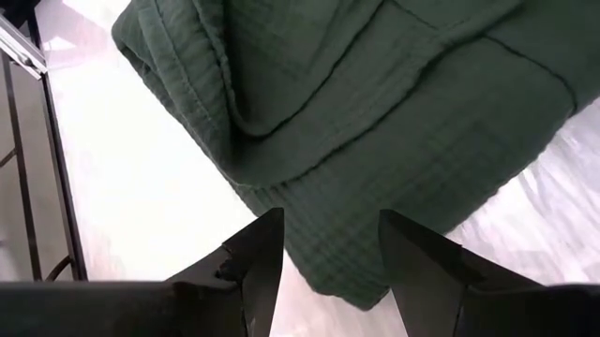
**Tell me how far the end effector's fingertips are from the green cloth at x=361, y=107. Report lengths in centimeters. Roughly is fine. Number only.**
6

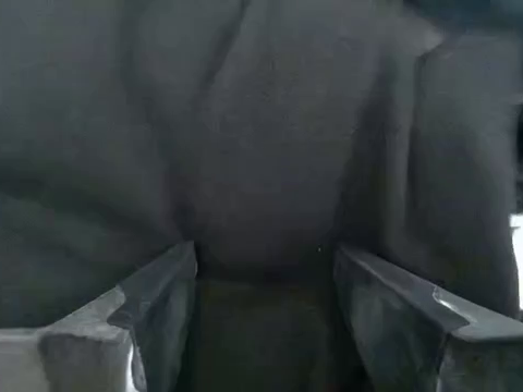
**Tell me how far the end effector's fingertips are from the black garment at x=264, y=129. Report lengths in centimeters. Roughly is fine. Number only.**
4

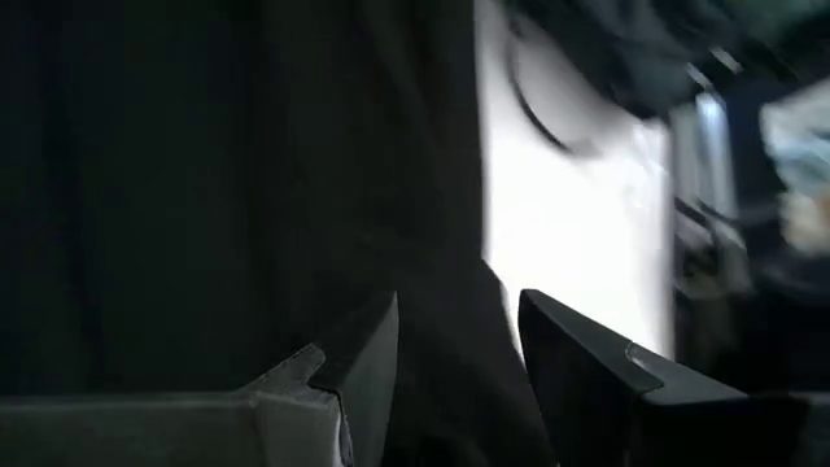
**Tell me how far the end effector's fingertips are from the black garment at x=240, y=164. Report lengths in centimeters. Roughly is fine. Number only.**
16

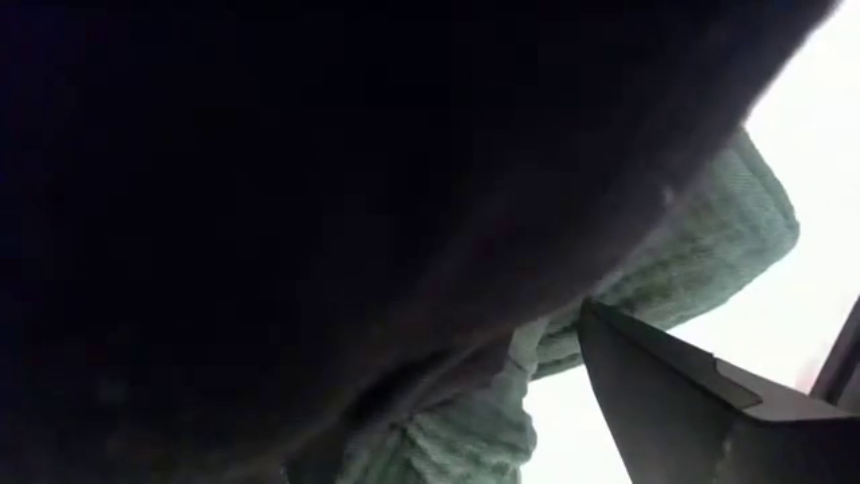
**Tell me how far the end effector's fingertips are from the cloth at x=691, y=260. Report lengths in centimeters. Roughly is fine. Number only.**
6

